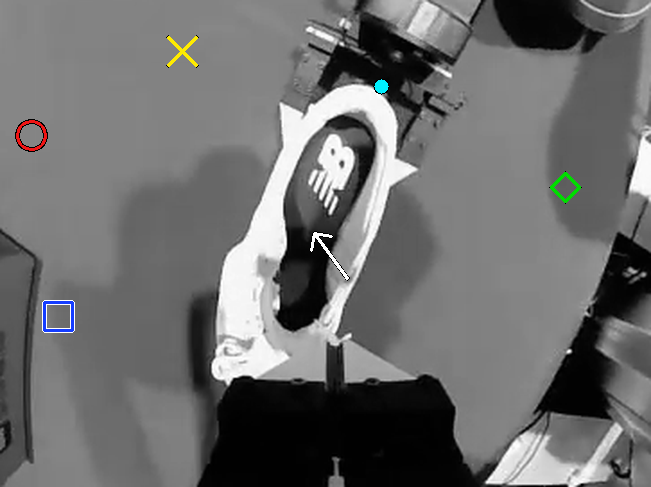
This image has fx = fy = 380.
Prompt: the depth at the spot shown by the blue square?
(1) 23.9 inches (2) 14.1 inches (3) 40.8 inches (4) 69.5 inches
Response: (2) 14.1 inches

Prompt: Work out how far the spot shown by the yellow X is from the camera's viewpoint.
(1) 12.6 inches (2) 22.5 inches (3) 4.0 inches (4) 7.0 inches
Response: (1) 12.6 inches

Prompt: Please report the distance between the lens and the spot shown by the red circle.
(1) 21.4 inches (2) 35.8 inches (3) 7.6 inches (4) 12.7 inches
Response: (4) 12.7 inches

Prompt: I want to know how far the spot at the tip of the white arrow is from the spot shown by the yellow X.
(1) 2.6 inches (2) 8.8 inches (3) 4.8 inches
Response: (2) 8.8 inches

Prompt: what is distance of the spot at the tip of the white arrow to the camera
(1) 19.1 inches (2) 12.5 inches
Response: (2) 12.5 inches

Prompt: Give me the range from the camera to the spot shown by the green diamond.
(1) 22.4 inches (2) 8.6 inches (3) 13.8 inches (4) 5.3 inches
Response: (3) 13.8 inches

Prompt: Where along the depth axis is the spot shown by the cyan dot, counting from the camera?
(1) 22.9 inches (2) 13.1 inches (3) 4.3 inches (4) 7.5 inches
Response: (2) 13.1 inches

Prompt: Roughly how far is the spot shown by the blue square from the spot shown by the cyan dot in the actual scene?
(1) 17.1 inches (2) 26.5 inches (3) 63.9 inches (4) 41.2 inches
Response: (1) 17.1 inches

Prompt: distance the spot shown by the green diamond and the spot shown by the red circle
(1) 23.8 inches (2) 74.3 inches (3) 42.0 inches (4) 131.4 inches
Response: (1) 23.8 inches

